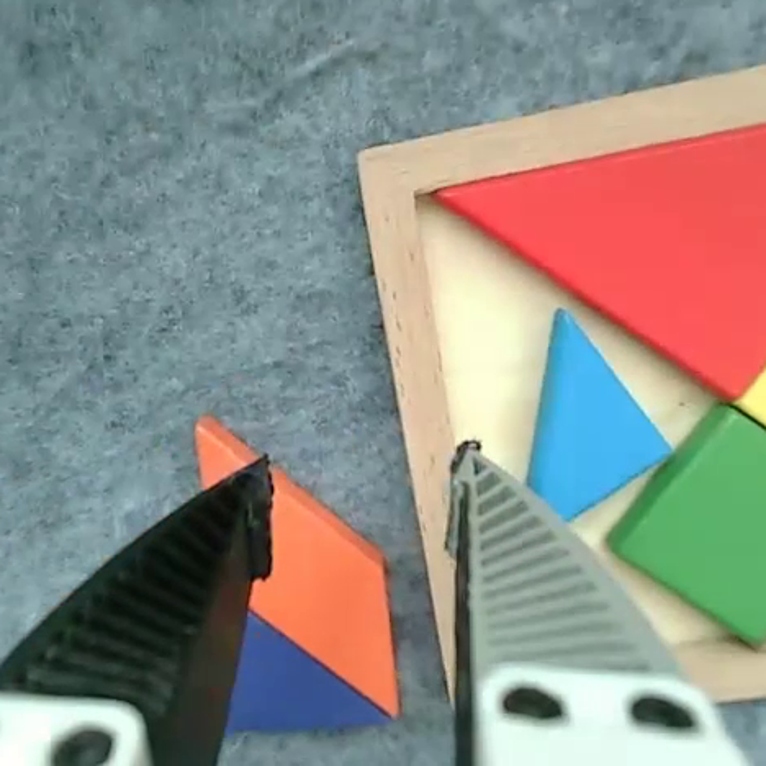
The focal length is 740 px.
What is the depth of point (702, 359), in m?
0.136
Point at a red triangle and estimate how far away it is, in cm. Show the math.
Position in the image: (699, 241)
Edge pixels: (636, 151), (676, 361)
Apparent size = √((676 - 636)² + (361 - 151)²) = 214 px
Physical size ≈ 3.9 cm
Distance from the camera = focal length × physical size / apparent size = 740 × 3.9 / 214 = 13.5 cm
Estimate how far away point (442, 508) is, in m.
0.147
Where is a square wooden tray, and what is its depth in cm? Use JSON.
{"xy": [467, 308], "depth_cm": 14.4}
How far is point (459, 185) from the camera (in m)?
0.135
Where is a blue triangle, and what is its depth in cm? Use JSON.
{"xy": [598, 439], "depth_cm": 14.2}
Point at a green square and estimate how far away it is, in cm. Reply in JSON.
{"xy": [732, 524], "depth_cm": 14.1}
